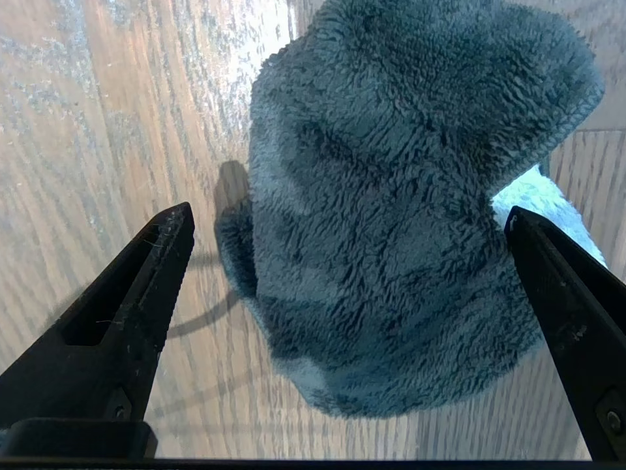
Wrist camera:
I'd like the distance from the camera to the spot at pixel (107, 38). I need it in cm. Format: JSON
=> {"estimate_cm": 15.1}
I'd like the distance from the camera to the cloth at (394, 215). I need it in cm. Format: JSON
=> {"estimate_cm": 12.3}
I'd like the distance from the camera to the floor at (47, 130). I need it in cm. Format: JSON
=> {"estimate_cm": 16.6}
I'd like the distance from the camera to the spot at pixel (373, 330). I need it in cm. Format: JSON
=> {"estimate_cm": 14.1}
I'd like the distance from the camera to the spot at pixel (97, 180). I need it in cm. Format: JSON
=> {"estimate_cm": 17.3}
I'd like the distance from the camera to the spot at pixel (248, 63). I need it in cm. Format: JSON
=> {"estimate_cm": 14.9}
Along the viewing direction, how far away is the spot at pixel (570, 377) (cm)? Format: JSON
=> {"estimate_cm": 9.0}
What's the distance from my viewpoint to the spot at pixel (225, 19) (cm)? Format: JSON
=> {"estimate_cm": 14.4}
